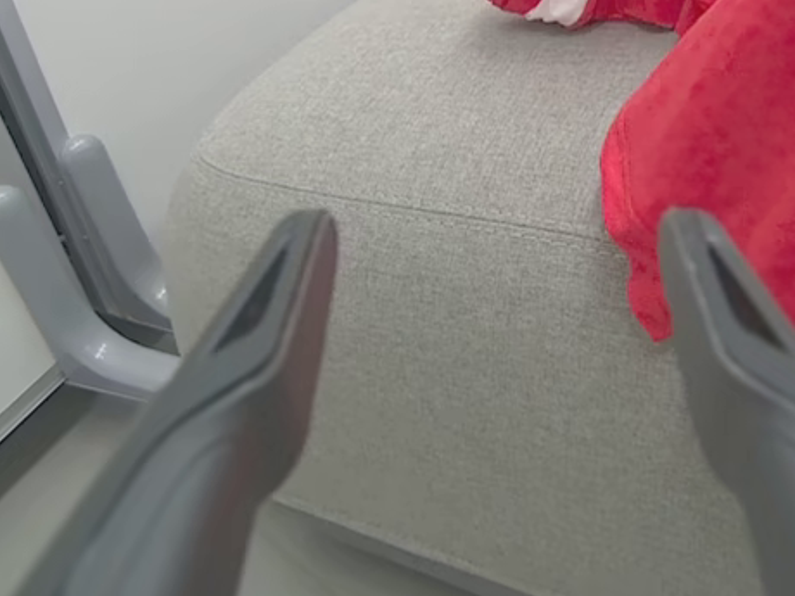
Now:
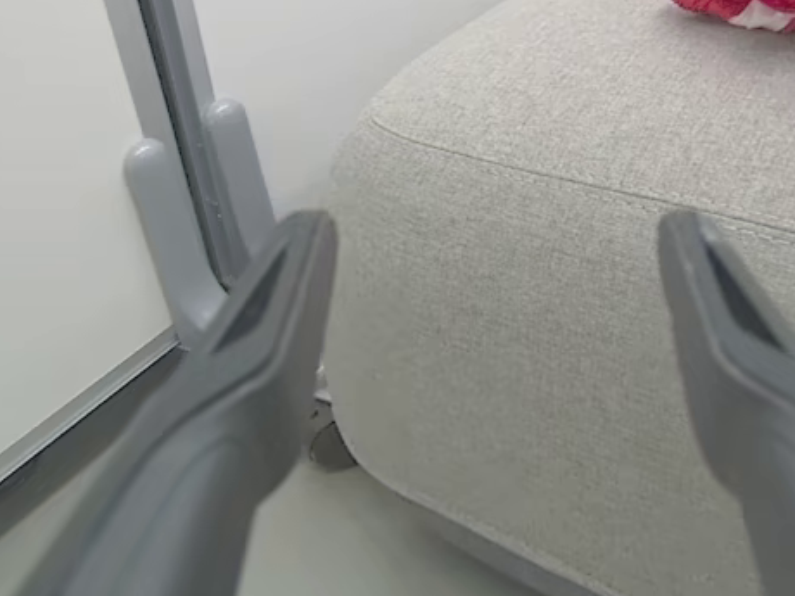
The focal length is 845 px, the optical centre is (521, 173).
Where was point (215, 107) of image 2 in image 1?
[70, 145]
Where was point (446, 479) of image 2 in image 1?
[316, 484]
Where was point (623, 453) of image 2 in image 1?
[456, 445]
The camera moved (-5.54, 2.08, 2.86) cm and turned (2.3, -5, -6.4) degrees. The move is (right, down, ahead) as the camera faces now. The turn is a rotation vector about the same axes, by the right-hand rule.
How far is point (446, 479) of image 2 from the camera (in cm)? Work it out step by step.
Match in image 1: (316, 484)
Lens distortion: small
Corrected for the turn = (316, 484) rotated by (-2.3, 5, 6.4) degrees = (355, 496)
Parallax in x = 355 - 446 = -91 px
Pixels from centre = 355 - 521 = -166 px
Depth = (focal length · move right - pixels from centre · move ahead) / parallax = (845 · (-5.54) - (-166) · 2.86) / (-91) = (-4681.3 - (-474.76)) / (-91) = -4206.54 / (-91) = 46.2 cm
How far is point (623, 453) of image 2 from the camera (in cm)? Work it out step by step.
Match in image 1: (456, 445)
Lens distortion: small
Corrected for the turn = (456, 445) rotated by (-2.3, 5, 6.4) degrees = (497, 477)
Parallax in x = 497 - 623 = -126 px
Pixels from centre = 497 - 521 = -24 px
Depth = (focal length · move right - pixels from centre · move ahead) / parallax = (845 · (-5.54) - (-24) · 2.86) / (-126) = (-4681.3 - (-68.64)) / (-126) = -4612.66 / (-126) = 36.6 cm
